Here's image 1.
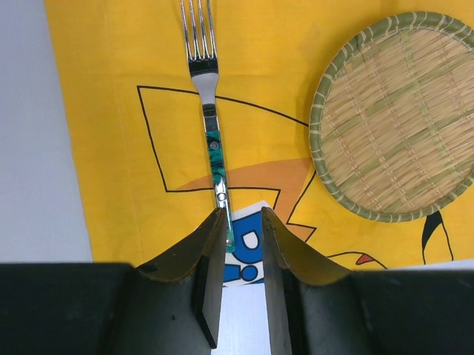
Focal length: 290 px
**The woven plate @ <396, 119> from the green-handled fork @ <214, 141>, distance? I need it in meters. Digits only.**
0.166

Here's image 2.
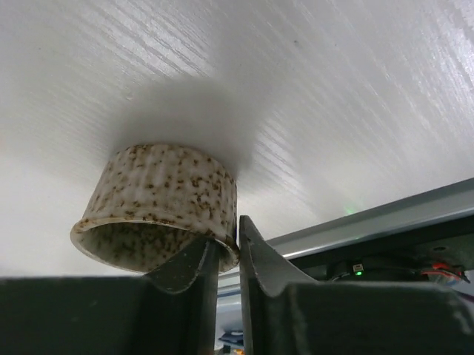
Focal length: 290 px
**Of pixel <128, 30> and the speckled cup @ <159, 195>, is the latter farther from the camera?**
Yep.

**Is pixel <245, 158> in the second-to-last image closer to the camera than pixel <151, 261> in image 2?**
Nope.

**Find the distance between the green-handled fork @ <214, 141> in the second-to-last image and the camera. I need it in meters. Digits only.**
0.244

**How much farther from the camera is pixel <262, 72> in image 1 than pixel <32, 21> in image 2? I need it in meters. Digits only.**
0.158

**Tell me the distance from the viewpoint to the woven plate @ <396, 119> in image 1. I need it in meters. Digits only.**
0.259

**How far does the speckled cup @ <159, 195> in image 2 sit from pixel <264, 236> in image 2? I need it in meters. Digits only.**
0.114

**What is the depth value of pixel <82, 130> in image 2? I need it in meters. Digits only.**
0.120

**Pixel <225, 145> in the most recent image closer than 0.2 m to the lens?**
Yep.

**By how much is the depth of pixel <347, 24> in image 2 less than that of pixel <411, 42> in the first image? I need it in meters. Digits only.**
0.159

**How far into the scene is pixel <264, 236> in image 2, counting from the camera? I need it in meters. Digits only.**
0.203

